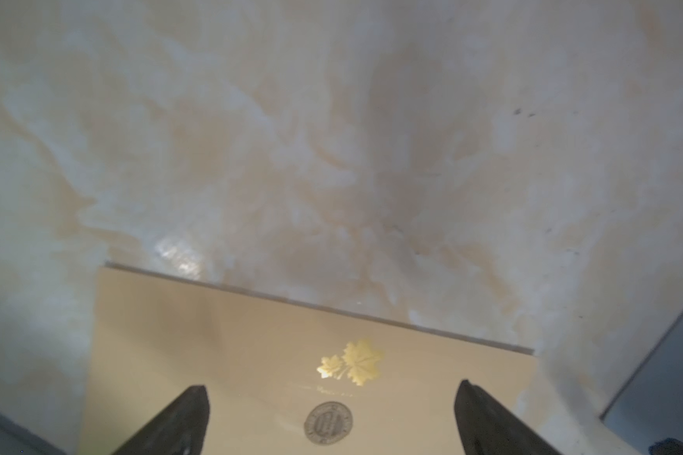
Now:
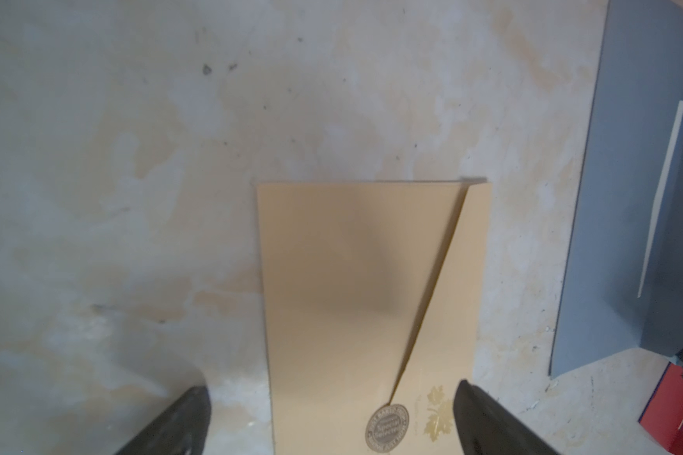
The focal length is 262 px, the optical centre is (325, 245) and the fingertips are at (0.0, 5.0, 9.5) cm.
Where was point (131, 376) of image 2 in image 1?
[386, 278]
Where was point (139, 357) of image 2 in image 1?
[395, 269]
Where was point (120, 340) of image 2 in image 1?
[393, 252]
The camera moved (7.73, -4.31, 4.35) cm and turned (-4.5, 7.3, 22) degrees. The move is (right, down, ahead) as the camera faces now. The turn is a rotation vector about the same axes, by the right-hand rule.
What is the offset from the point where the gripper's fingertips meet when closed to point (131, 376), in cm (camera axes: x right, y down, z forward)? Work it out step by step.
Match in image 1: (386, 278)
Lens distortion: small
With the camera's turn undone = (386, 278) rotated by (4.5, -7.3, -22) degrees = (356, 239)
Parallax in x = 356 - 131 = 225 px
Pixels from centre = 356 - 325 = 31 px
Depth = (focal length · move right - pixels from centre · move ahead) / parallax = (262 · 7.73 - 31 · 4.35) / 225 = (2025.26 - 134.85) / 225 = 1890.41 / 225 = 8.4 cm
Right of the camera ≈ -6.3 cm
Down from the camera ≈ 3.9 cm
Offset = (right, down, depth) - fingertips = (-6.3, 3.9, 8.4) - (0.0, 5.0, 9.5) = (-6.3, -1.1, -1.1) cm
If I closed now, would that point be between the fingertips? no
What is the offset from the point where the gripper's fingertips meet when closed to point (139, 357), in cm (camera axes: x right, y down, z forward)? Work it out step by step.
Match in image 1: (395, 269)
Lens distortion: small
With the camera's turn undone = (395, 269) rotated by (4.5, -7.3, -22) degrees = (361, 228)
Parallax in x = 361 - 139 = 222 px
Pixels from centre = 361 - 325 = 36 px
Depth = (focal length · move right - pixels from centre · move ahead) / parallax = (262 · 7.73 - 36 · 4.35) / 222 = (2025.26 - 156.6) / 222 = 1868.66 / 222 = 8.4 cm
Right of the camera ≈ -6.0 cm
Down from the camera ≈ 3.4 cm
Offset = (right, down, depth) - fingertips = (-6.0, 3.4, 8.4) - (0.0, 5.0, 9.5) = (-6.0, -1.6, -1.1) cm
If I closed now, would that point be between the fingertips? no
